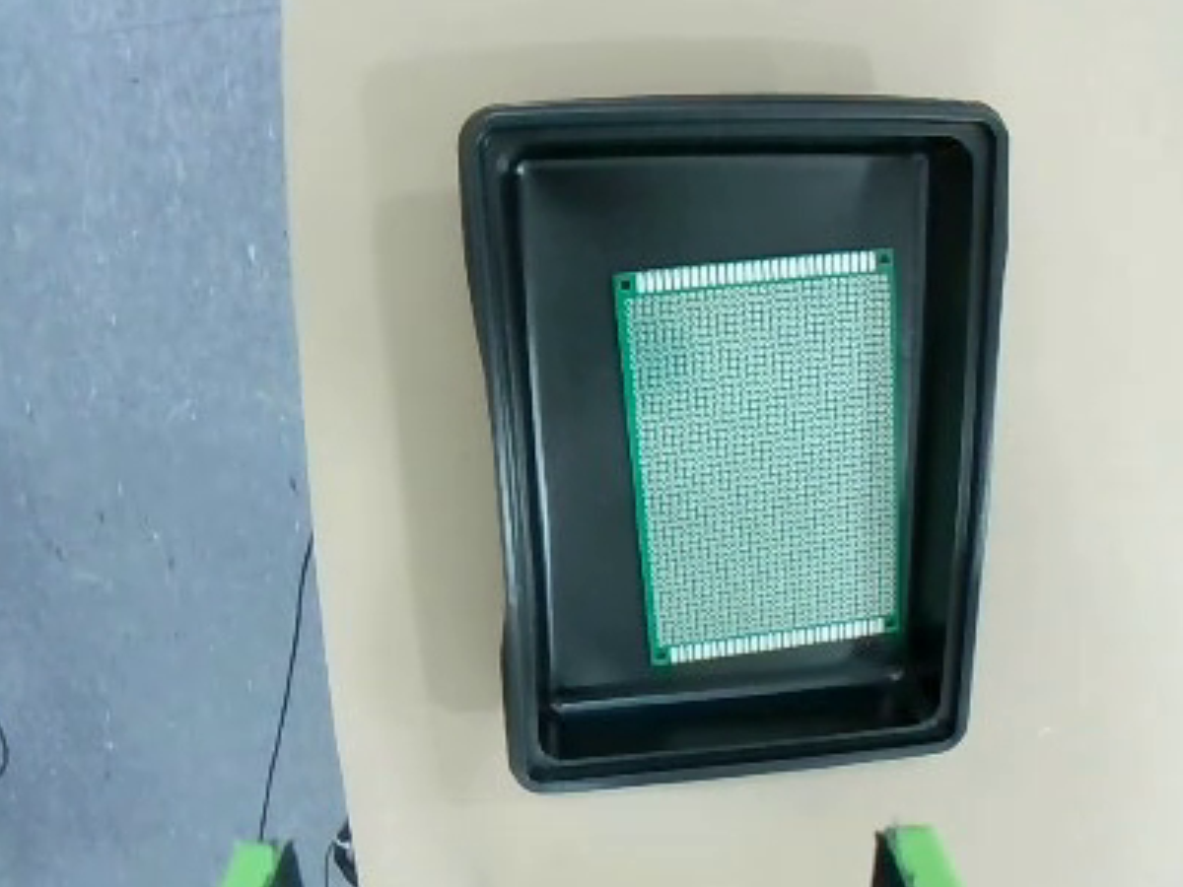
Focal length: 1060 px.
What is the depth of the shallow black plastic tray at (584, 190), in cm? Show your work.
True size ≈ 13.2 cm
Opposite edges: (495, 450), (988, 415)
Apparent size = √((988 - 495)² + (450 - 415)²) = 494 px
Distance = focal length · true size / apparent size = 1060 · 13.2 / 494 = 28.3 cm
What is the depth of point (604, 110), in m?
0.238
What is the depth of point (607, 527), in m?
0.308
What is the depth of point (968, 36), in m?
0.269
